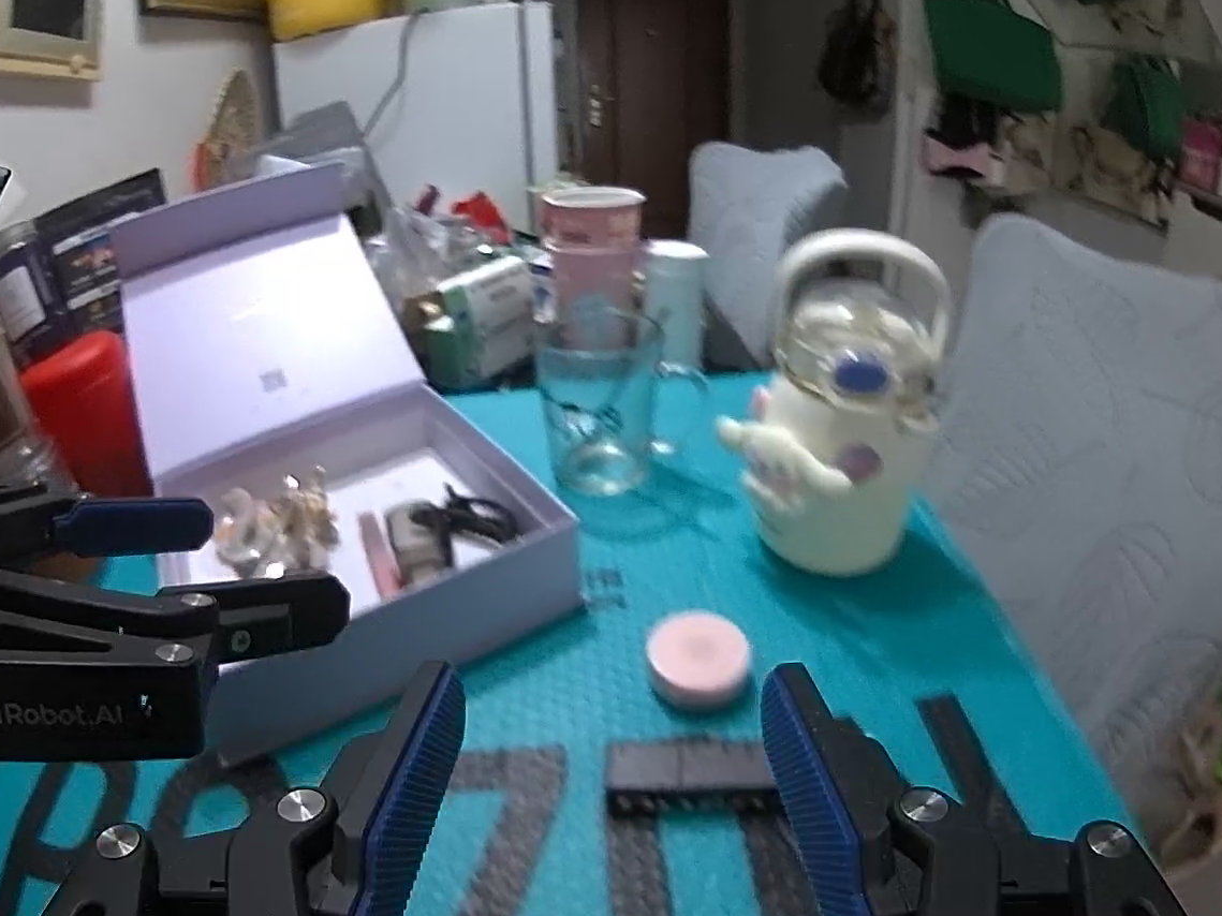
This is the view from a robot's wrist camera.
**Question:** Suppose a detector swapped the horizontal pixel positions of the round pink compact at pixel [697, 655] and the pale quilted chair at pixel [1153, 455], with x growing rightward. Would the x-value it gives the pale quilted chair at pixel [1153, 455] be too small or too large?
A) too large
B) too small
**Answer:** B

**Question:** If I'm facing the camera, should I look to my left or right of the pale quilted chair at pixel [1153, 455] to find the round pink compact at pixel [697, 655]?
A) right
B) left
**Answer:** A

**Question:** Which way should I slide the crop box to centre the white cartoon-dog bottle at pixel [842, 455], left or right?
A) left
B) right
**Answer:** B

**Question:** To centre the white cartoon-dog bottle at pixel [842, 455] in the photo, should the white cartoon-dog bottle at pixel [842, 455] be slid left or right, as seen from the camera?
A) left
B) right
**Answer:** A

